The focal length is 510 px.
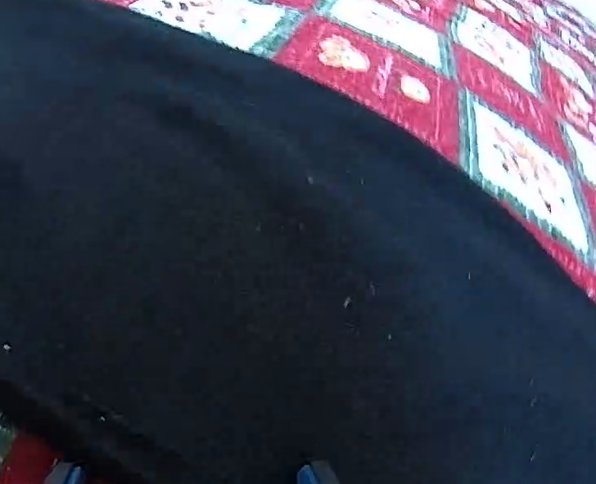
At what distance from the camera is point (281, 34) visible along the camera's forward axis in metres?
0.25

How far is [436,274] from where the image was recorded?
0.518 ft

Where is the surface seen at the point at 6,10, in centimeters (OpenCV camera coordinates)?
(-11.5, -10.7, 17.4)

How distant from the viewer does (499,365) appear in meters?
0.15

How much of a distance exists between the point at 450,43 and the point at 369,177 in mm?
243

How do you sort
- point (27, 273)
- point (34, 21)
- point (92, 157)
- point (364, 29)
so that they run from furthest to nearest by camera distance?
point (364, 29)
point (34, 21)
point (92, 157)
point (27, 273)

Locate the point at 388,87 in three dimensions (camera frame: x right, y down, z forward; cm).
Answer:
(4.8, -8.0, 24.7)

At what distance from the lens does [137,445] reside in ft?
0.34

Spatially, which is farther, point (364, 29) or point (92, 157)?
point (364, 29)

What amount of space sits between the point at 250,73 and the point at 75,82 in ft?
0.21

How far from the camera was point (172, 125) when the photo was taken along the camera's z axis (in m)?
0.16

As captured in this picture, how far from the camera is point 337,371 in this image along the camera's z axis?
0.421 ft

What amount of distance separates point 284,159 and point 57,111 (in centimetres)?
7.5

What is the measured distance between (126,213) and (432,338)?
94 mm

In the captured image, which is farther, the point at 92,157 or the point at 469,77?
the point at 469,77

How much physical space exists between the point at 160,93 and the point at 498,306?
0.439 feet

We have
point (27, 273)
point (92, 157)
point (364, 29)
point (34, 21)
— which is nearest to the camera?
point (27, 273)

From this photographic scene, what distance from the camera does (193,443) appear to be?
0.11m

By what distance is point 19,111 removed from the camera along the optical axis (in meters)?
0.14

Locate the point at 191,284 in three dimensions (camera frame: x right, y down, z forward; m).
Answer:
(-0.027, 0.011, 0.128)

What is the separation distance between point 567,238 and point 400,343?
0.14 metres

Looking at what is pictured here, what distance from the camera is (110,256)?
12.5 cm
